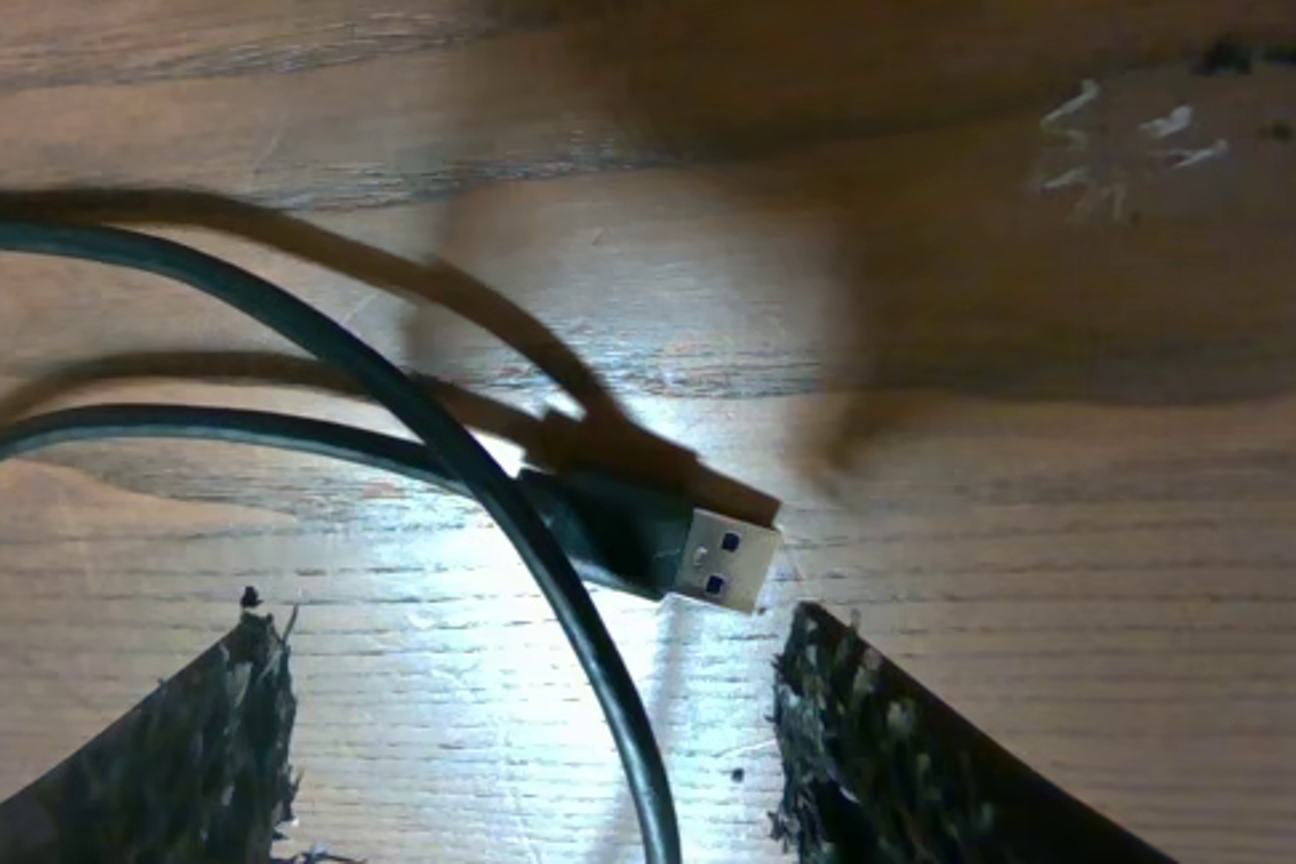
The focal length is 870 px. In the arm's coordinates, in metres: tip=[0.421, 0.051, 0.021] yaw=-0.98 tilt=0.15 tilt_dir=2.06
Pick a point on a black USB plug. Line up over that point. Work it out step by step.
Black USB plug: pixel (649, 545)
Spot straight below the gripper: (541, 592)
Gap right in the picture ≈ 0.014 m
Gap up in the picture ≈ 0.005 m
Picture right, in the arm's axes = (cos(yaw), sin(yaw)) = (cos(-0.98), sin(-0.98)) = (0.557, -0.830)
Picture up, in the arm's axes = (-sin(yaw), cos(yaw)) = (0.830, 0.557)
Move = gap right * picture right + gap up * picture up = 0.014 * (0.557, -0.830) + 0.005 * (0.830, 0.557) = (0.012, -0.009) m
New position = tip + move = (0.421, 0.051) + (0.012, -0.009) = (0.433, 0.042) m
Length of the move = sqrt(0.012^2 + (-0.009)^2) = 0.015 m
Lined up before moving (within 0.02 m)? 0.015 < 0.02, so yes
